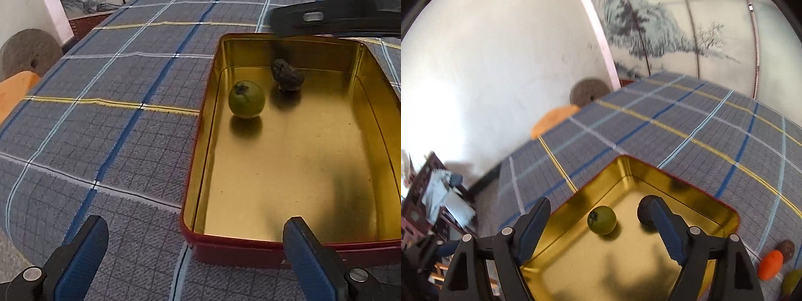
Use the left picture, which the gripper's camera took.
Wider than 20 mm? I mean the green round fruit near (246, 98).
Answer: Yes
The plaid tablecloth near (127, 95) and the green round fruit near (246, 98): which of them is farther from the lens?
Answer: plaid tablecloth
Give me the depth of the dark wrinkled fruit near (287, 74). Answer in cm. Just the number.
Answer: 25.6
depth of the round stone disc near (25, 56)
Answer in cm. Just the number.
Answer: 127.9
